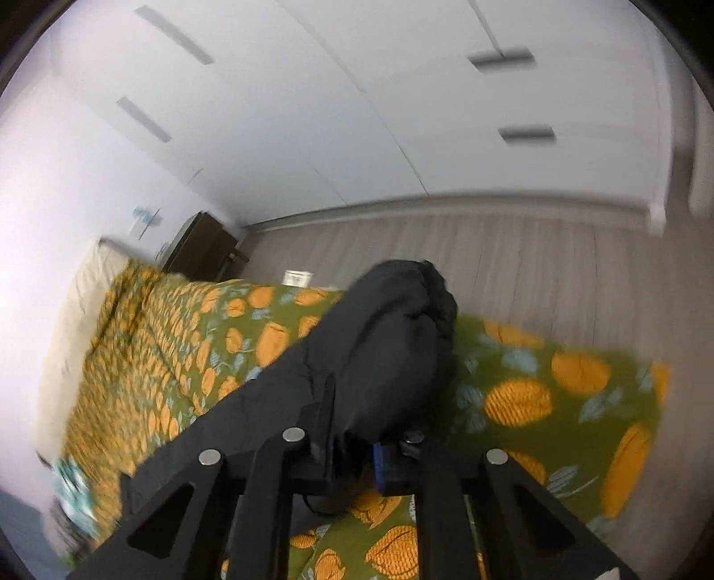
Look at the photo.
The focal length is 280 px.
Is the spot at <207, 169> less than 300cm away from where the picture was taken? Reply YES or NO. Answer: YES
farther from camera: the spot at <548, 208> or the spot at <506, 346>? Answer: I'd go with the spot at <548, 208>.
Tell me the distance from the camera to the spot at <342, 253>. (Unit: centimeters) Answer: Depth: 111.0cm.
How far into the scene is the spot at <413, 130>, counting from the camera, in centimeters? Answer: Estimated at 67.5cm.
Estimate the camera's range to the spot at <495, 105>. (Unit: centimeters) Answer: Around 47.3cm.
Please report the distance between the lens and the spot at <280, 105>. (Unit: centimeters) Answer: About 74.5cm.
